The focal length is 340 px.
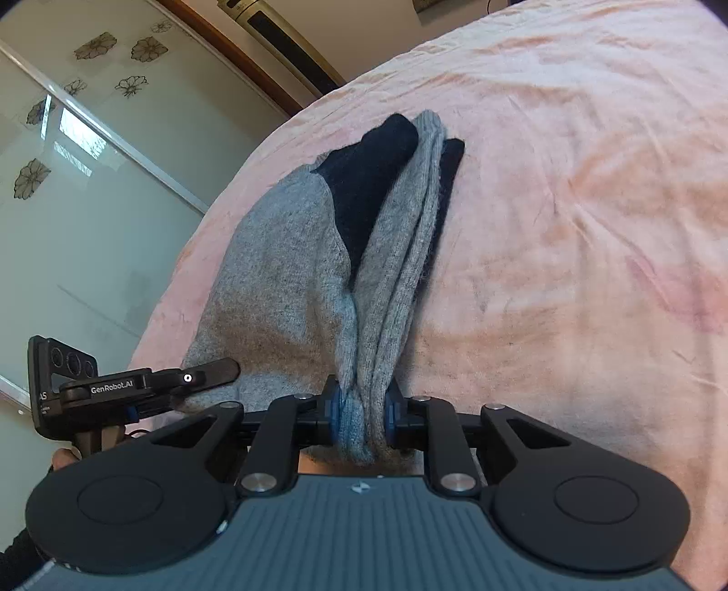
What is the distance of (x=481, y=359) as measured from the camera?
0.465 ft

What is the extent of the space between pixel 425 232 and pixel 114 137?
3.447 ft

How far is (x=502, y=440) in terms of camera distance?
0.069 m

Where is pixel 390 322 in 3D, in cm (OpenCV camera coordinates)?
(1.3, 0.8, 14.3)

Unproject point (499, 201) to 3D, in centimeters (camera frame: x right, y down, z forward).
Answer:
(8.2, -6.1, 18.2)

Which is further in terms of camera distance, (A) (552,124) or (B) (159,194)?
(B) (159,194)

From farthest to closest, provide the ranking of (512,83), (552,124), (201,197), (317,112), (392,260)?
(201,197) > (317,112) > (512,83) > (552,124) > (392,260)

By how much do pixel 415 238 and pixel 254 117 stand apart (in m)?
1.414

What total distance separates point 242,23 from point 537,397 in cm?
137.9

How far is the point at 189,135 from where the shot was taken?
3.214 feet

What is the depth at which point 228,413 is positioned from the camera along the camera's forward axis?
0.081m

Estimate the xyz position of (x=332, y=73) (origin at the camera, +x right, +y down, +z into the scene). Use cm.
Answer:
(-10.3, -86.4, 105.8)

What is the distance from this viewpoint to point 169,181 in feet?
2.855

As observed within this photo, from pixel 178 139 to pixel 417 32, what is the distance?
3.157ft

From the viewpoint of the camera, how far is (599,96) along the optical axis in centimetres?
16.0

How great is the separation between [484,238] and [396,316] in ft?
0.240

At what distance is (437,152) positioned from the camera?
0.674 feet

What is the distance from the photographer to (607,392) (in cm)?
9.7

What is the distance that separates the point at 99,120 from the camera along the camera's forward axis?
703 millimetres

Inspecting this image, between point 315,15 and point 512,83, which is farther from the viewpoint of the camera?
point 315,15

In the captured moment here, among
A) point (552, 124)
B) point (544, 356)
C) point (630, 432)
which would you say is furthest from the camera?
point (552, 124)

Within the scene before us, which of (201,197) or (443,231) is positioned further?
(201,197)

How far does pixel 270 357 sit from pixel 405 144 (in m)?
0.164
